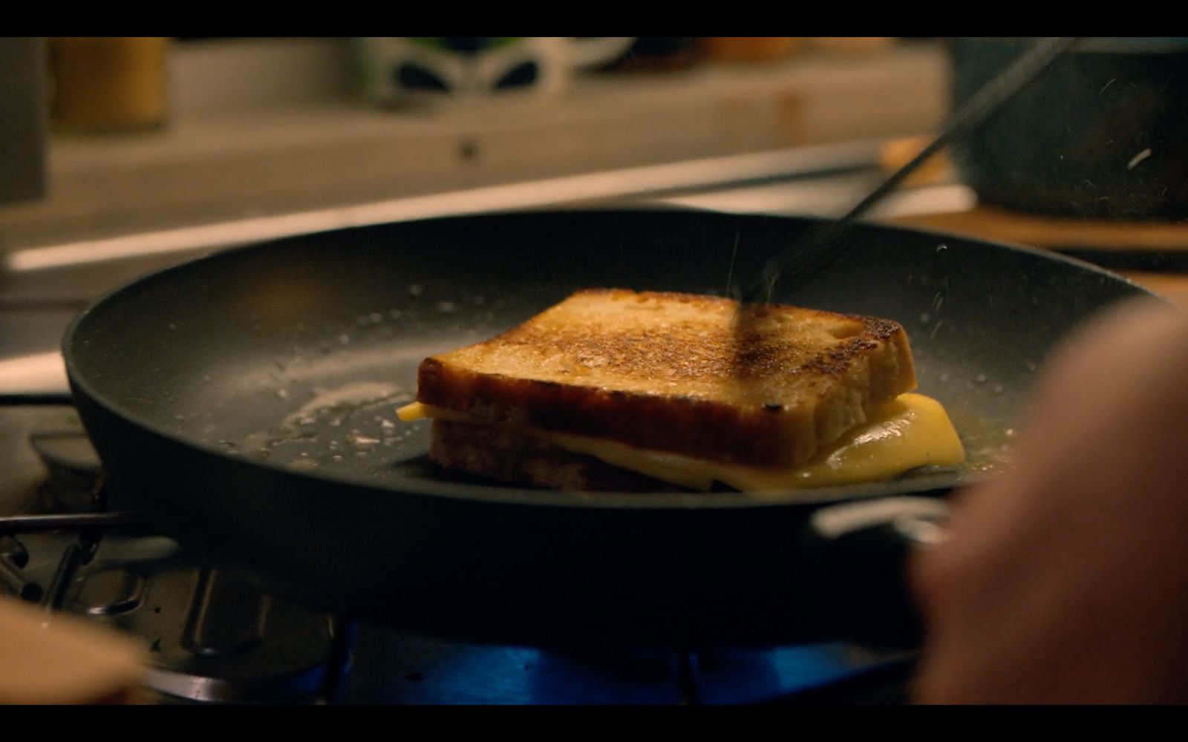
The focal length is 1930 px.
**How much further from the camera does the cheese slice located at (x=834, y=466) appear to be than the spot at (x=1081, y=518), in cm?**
How much farther the cheese slice located at (x=834, y=466) is than the spot at (x=1081, y=518) from the camera: 16.2 centimetres.

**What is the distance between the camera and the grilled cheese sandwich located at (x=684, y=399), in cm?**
The camera is separated from the grilled cheese sandwich located at (x=684, y=399) by 47.7 centimetres.

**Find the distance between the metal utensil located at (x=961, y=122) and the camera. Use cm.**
The metal utensil located at (x=961, y=122) has a depth from the camera of 53.4 centimetres.

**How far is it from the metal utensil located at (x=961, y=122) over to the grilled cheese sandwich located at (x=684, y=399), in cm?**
distance from the metal utensil located at (x=961, y=122) to the grilled cheese sandwich located at (x=684, y=399) is roughly 12.3 centimetres

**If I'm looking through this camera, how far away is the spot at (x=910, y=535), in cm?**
The z-distance from the camera to the spot at (x=910, y=535) is 36.3 centimetres.

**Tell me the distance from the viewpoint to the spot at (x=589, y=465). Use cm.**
The distance from the camera to the spot at (x=589, y=465) is 49.4 centimetres.

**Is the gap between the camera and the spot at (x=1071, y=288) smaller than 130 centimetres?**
Yes.

